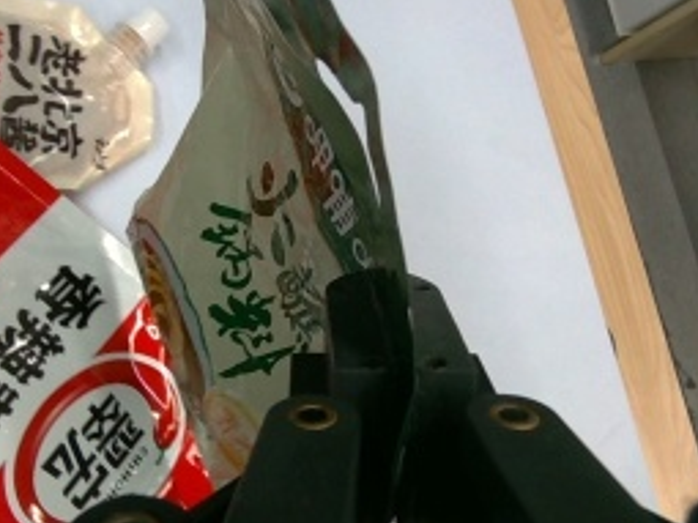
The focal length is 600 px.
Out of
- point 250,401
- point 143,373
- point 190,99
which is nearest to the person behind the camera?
point 250,401

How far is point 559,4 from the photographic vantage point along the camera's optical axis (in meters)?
0.512

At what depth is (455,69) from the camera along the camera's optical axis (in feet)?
1.345

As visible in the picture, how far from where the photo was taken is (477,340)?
372 mm

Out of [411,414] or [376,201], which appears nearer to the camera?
[411,414]

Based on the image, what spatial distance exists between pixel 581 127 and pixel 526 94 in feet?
0.267

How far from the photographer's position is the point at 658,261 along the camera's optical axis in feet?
4.811

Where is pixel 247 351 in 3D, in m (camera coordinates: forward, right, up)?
(0.169, -0.029, -0.026)

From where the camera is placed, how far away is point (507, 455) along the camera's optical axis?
6.3 centimetres

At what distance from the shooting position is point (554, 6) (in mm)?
507

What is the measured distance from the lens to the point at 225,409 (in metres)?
0.178

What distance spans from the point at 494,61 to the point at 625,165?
47.11 inches

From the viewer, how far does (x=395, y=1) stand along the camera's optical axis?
397 millimetres

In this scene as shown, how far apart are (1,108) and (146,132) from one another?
64 millimetres

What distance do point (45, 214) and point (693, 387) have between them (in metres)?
1.554

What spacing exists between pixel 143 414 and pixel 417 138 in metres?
0.233

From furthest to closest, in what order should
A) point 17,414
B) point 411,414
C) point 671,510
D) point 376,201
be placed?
point 671,510 → point 17,414 → point 376,201 → point 411,414

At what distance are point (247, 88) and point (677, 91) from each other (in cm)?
179.3

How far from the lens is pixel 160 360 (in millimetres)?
274

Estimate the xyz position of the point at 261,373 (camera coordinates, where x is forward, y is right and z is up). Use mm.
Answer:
(166, -25, -32)

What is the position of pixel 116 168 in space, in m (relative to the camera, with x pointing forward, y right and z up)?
(0.286, -0.113, 0.045)

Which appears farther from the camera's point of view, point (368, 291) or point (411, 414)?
point (368, 291)

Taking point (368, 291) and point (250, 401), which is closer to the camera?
point (368, 291)
